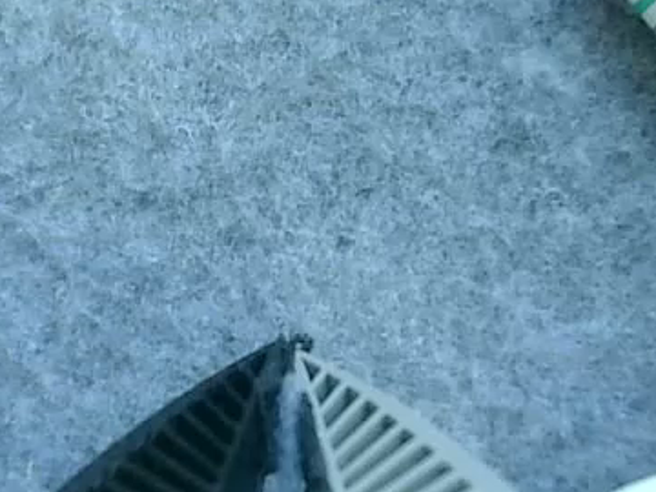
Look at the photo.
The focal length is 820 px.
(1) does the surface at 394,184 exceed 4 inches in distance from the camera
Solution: Yes
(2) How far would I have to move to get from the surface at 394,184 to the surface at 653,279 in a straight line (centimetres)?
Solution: 4.8 centimetres
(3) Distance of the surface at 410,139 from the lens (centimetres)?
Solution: 14.7 centimetres
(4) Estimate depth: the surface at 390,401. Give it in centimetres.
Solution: 11.6 centimetres
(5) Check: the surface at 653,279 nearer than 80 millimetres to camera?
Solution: No
